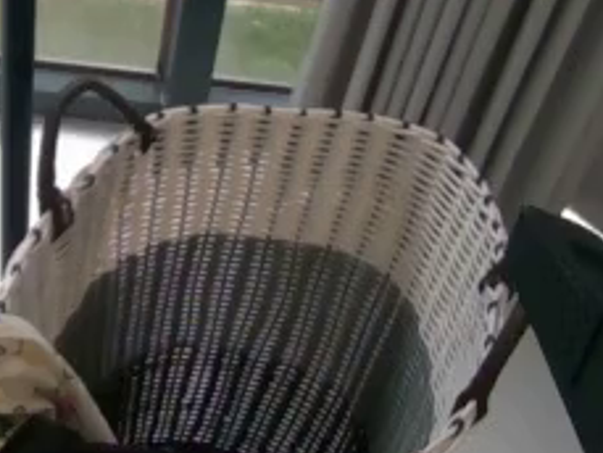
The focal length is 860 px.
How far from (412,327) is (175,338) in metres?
0.23

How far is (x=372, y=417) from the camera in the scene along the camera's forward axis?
0.90m

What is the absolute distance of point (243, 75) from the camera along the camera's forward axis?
1558mm

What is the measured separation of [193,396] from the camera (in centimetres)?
89.6

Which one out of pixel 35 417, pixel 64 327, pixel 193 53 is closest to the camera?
pixel 35 417

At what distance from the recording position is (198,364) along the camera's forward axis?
2.898 feet

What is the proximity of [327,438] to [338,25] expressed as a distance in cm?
58.1

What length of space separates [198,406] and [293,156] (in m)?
0.29

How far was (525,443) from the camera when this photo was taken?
1.18 meters

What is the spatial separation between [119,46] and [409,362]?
0.88 metres

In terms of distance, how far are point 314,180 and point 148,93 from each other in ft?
2.56

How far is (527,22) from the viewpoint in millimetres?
1206

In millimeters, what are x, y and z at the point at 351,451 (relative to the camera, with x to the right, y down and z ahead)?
(48, 235, 918)

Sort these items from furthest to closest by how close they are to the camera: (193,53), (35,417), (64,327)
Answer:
1. (193,53)
2. (64,327)
3. (35,417)

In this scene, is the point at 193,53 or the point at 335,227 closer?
the point at 335,227

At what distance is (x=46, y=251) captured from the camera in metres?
0.61

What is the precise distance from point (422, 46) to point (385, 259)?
1.465 ft

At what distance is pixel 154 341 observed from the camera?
33.08 inches

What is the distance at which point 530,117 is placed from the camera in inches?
49.49

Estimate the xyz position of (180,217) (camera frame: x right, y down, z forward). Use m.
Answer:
(-0.113, -0.009, 0.783)

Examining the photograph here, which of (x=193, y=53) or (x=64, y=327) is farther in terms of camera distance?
(x=193, y=53)

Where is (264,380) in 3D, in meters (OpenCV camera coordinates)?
(-0.041, 0.162, 0.913)
